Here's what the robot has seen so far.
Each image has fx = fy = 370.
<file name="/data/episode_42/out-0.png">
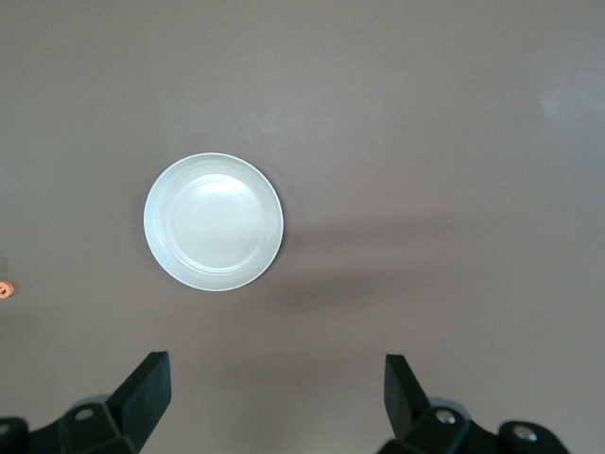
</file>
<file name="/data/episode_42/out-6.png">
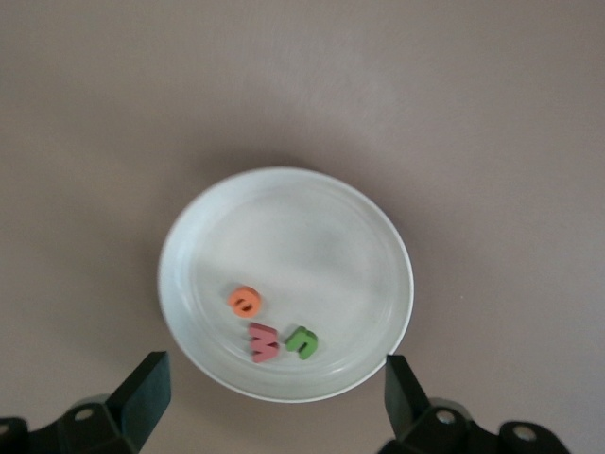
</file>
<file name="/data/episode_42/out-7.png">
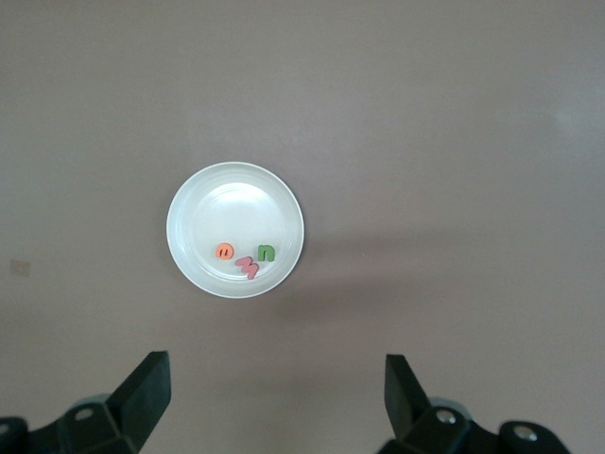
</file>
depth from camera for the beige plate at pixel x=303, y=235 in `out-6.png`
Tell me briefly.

Maybe 29.4 cm.

